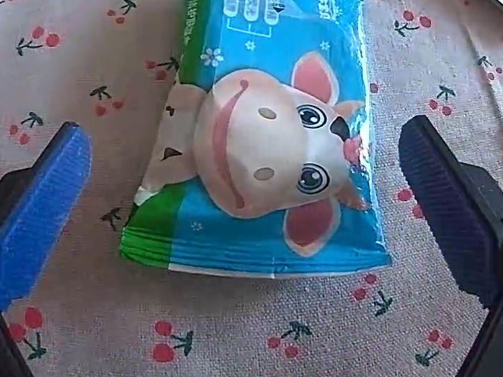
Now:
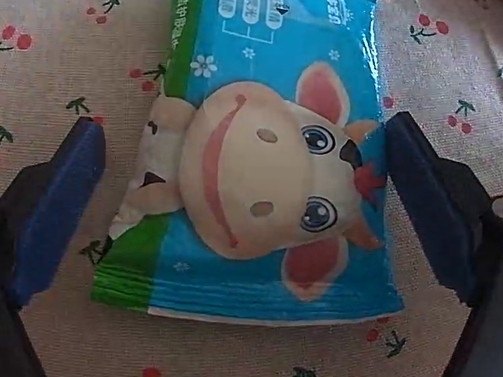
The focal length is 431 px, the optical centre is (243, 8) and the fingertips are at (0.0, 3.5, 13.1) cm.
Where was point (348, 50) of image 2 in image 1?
[337, 42]
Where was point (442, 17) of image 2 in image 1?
[425, 13]
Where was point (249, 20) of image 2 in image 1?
[250, 18]
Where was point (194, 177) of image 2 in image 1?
[206, 149]
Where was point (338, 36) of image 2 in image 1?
[329, 30]
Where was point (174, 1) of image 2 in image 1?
[184, 4]
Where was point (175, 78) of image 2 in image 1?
[187, 68]
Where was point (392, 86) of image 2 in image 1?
[378, 73]
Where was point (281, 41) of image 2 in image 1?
[278, 35]
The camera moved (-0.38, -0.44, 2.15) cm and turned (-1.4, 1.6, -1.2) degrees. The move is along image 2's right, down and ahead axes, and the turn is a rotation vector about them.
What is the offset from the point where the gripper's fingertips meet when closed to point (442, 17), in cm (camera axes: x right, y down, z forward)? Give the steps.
Same point in image 1: (425, 13)
Lens distortion: too large to triangulate
Estimated depth: about 16.0 cm
Right of the camera: about 8.0 cm
Down from the camera: about 0.4 cm
From the fingertips = (right, down, depth) - fingertips = (8.0, 0.4, 16.0) - (0.0, 3.5, 13.1) = (8.0, -3.1, 2.9) cm
Between the fingers? no
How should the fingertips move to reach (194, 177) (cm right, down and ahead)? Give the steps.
Same point in image 1: (206, 149)
Lens distortion: too large to triangulate
Estimated depth: about 9.8 cm
Right of the camera: about -1.2 cm
Down from the camera: about 4.1 cm
From the fingertips = (right, down, depth) - fingertips = (-1.2, 4.1, 9.8) - (0.0, 3.5, 13.1) = (-1.2, 0.6, -3.3) cm
Between the fingers? maybe
